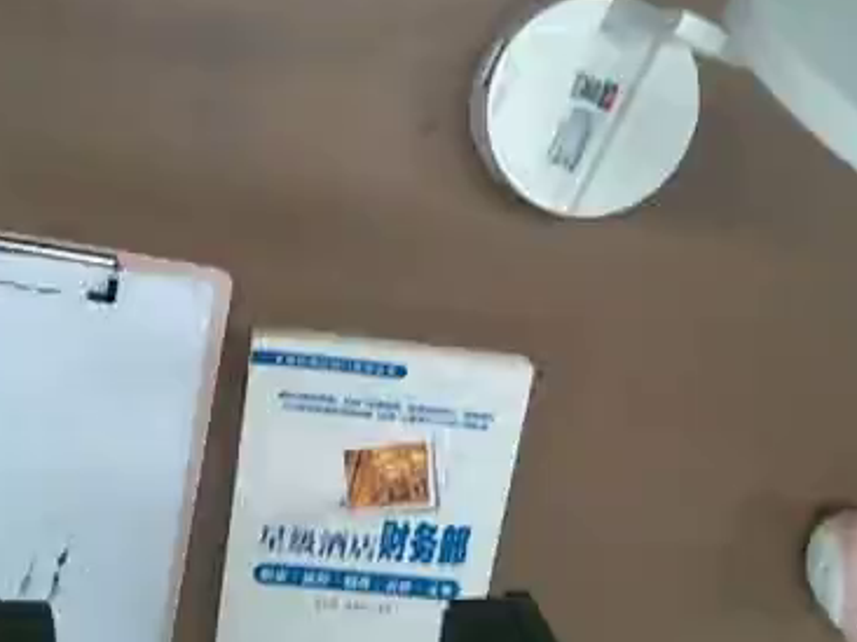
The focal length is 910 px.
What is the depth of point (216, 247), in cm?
52.4
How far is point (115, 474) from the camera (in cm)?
55.2
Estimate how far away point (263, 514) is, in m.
0.56
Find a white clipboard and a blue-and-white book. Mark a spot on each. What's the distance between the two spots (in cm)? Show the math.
White clipboard: at (12, 462), depth ~ 54.5 cm
Blue-and-white book: at (375, 516), depth ~ 56.4 cm
Offset in the image plane ~ 22.3 cm
Depth offset = 56.4 - 54.5 = 1.9 cm
Distance = sqrt(offset in the image plane**2 + depth offset**2) = sqrt(22.3**2 + 1.9**2) = 22.4 cm
